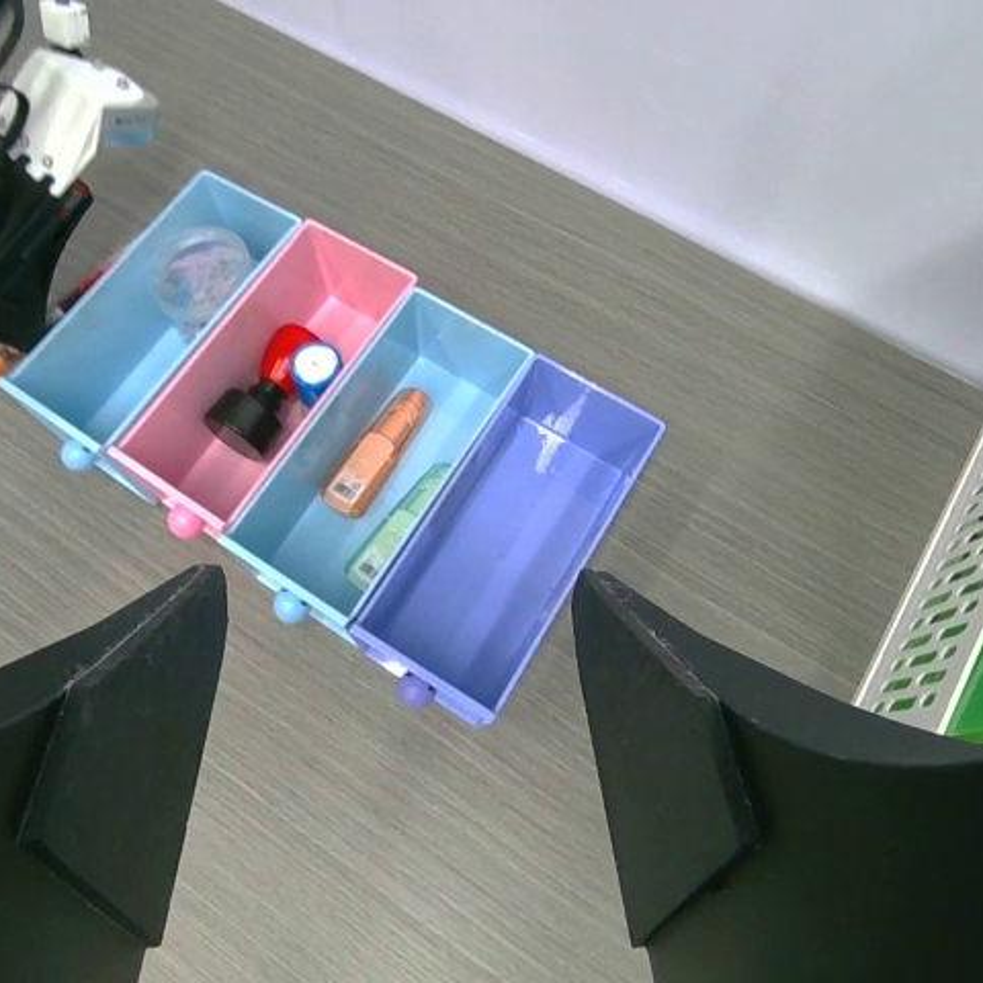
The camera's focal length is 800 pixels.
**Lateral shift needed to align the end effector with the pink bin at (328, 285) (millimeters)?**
48 mm left

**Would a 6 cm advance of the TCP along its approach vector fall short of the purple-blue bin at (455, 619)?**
Yes

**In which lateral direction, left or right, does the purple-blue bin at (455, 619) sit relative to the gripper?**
Right

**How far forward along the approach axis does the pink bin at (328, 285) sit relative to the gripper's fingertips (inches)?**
Around 12.8 in

